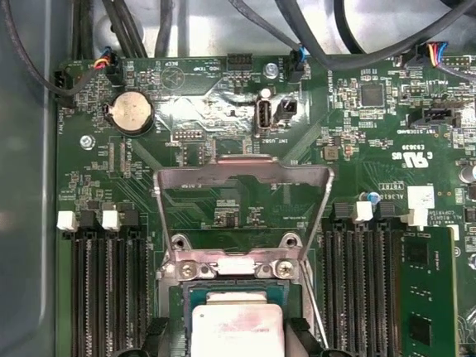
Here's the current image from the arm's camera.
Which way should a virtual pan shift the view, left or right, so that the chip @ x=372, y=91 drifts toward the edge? left
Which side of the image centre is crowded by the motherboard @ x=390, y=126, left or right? right
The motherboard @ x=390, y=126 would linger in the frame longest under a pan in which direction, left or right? right
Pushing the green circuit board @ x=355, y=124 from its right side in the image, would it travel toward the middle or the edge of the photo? the middle
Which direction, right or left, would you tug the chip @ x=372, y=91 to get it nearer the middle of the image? left
